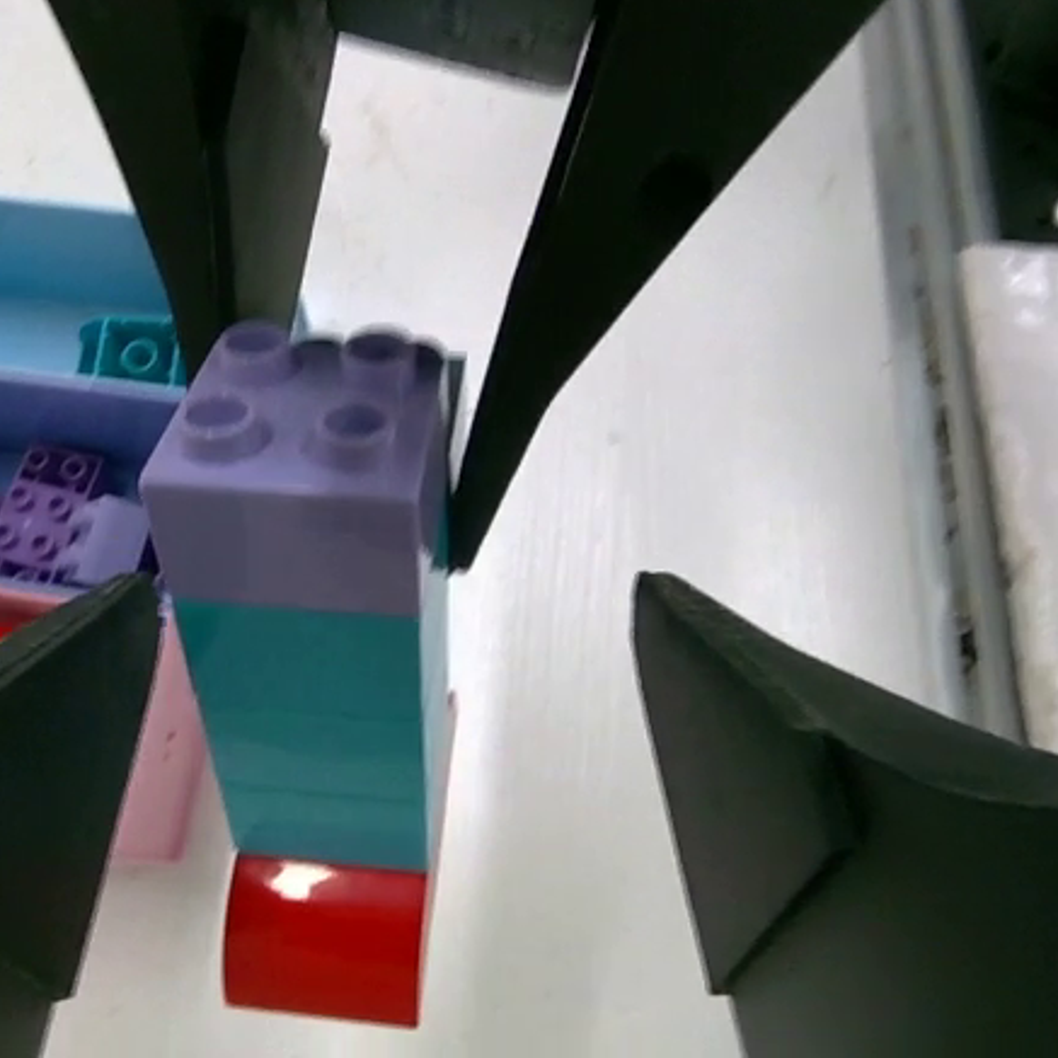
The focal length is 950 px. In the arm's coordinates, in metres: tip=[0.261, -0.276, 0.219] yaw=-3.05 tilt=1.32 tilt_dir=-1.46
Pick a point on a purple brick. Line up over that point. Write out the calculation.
Purple brick: at (291, 487)
Going straight down, the gripper lands at: (388, 593)
Gap right in the image: about -0.004 m
Gap up in the image: about -0.004 m
Image right, in the arm's axes = (cos(yaw), sin(yaw)) = (cos(-3.05), sin(-3.05)) = (-0.996, -0.091)
Image up, in the arm's axes = (-sin(yaw), cos(yaw)) = (0.091, -0.996)
Move = gap right * image right + gap up * image up = -0.004 * (-0.996, -0.091) + (-0.004) * (0.091, -0.996) = (0.004, 0.004) m
Target = tip + move = (0.261, -0.276) + (0.004, 0.004) = (0.265, -0.272) m
Length of the move = sqrt(0.004^2 + 0.004^2) = 0.006 m
Lined up before the move (within 0.02 m)? 0.006 < 0.02, so yes
